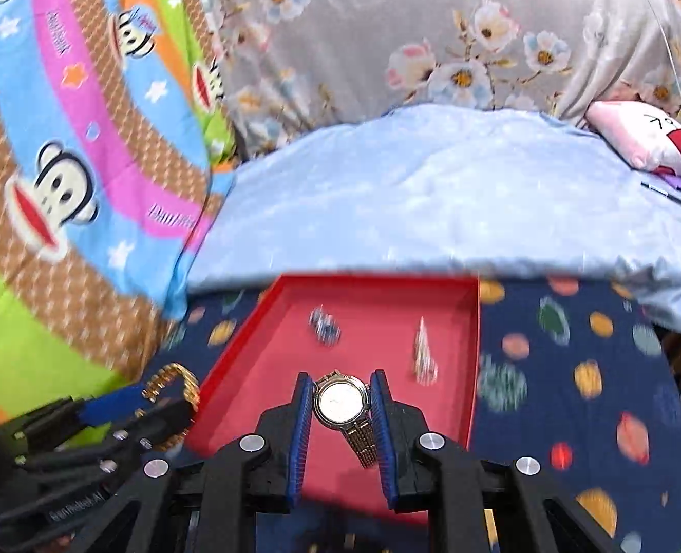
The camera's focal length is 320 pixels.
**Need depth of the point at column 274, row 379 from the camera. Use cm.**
32.4

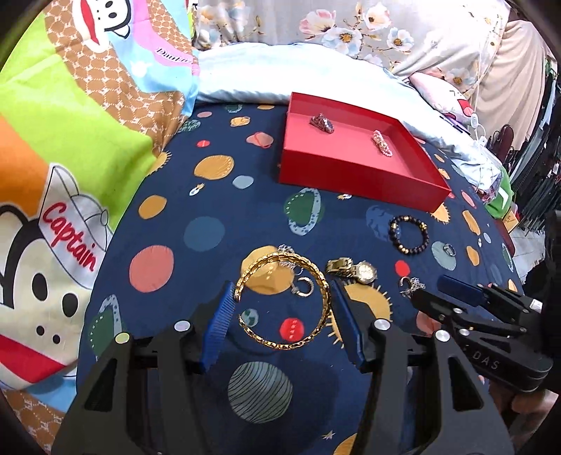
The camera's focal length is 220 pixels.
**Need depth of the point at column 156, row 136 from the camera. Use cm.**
26.7

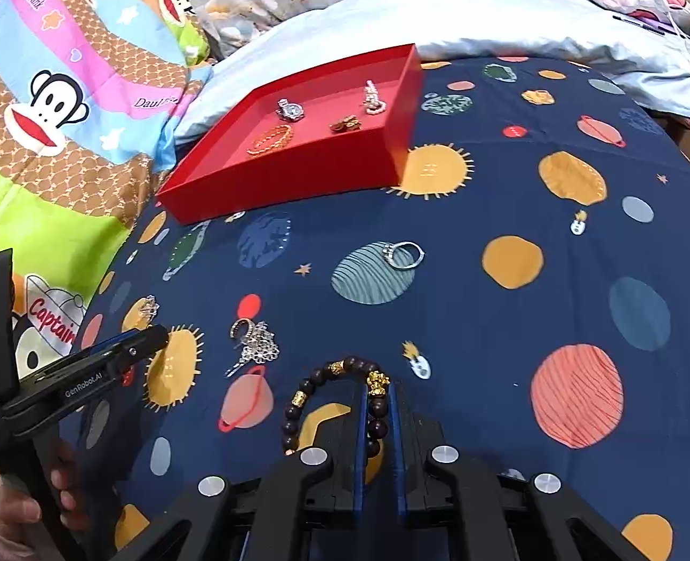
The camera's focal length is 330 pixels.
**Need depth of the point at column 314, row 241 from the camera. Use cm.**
22.8

